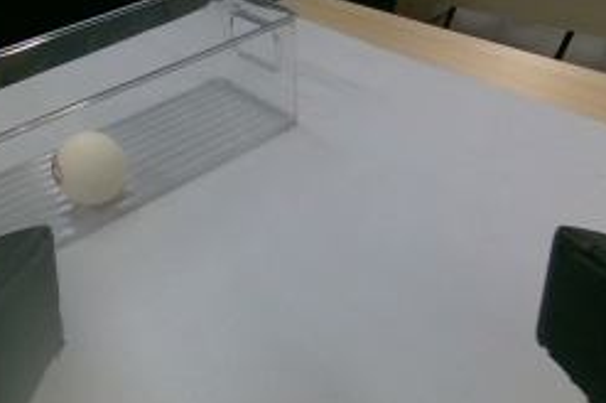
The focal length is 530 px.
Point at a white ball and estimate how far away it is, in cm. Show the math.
Location: (89, 168)
Opposite edges: (55, 169), (126, 169)
Size in pixels = 126 - 55 = 71 px
Actual size: about 3.6 cm
Distance from the camera = focal length * actual size / size in pixels = 530 * 3.6 / 71 = 26.9 cm
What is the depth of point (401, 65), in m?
0.396
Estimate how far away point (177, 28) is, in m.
0.368
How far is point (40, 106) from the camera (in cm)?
33.8
